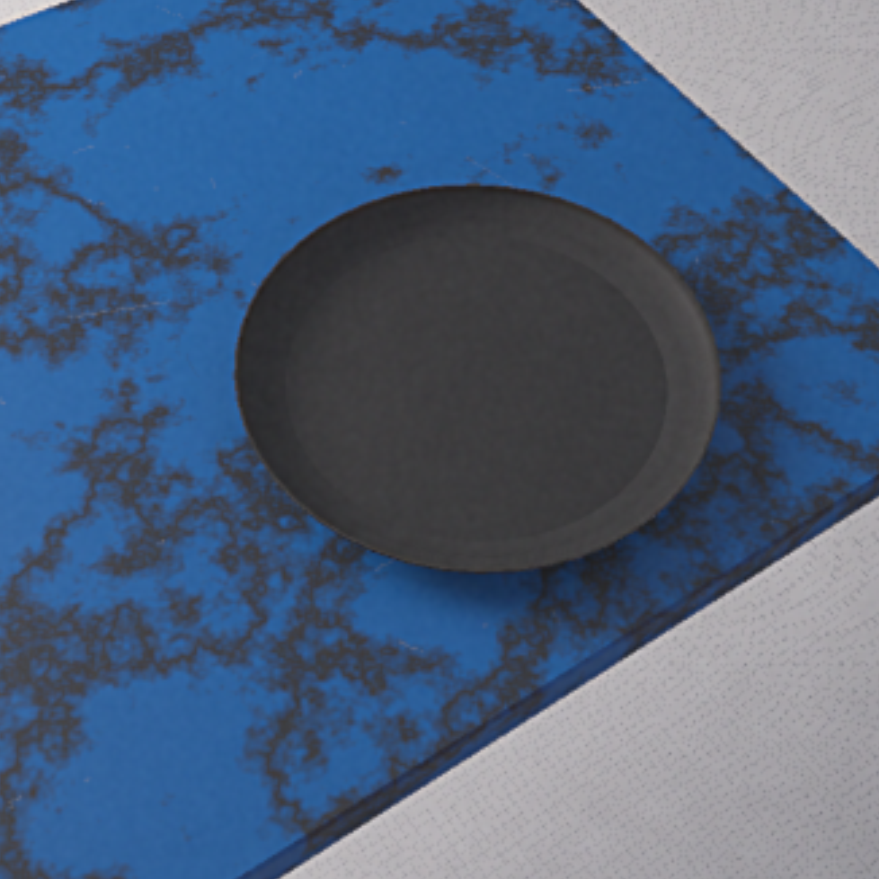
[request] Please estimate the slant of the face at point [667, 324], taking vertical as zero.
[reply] Around 70 degrees.
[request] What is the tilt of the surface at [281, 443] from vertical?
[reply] Around 69 degrees.
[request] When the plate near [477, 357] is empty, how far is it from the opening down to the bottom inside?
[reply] Around 0.6 inches.
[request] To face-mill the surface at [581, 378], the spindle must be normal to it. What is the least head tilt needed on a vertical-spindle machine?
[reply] Around 0 degrees.
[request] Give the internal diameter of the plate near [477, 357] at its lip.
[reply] Around 9.8 inches.
